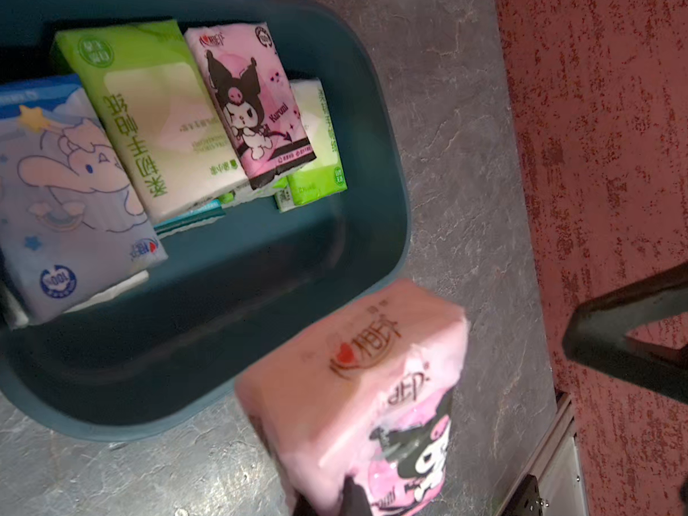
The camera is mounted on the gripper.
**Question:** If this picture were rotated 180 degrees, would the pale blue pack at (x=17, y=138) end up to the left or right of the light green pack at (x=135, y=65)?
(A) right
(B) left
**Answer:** (A)

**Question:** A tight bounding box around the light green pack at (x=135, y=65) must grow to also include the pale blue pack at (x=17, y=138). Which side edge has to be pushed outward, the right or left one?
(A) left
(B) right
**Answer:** (A)

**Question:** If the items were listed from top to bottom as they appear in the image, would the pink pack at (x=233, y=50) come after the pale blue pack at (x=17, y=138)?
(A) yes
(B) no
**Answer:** (B)

